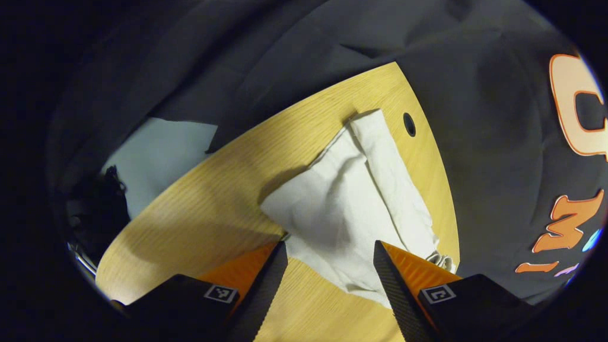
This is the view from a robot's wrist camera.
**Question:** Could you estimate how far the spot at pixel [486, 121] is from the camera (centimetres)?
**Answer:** 29.6 centimetres

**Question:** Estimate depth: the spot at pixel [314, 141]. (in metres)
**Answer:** 0.195 metres

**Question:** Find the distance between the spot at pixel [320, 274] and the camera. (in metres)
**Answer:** 0.176 metres

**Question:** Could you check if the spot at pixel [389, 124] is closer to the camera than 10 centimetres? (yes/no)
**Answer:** no

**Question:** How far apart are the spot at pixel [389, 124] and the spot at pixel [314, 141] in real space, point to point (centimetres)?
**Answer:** 17.6 centimetres

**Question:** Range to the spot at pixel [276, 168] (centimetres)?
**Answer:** 16.8 centimetres

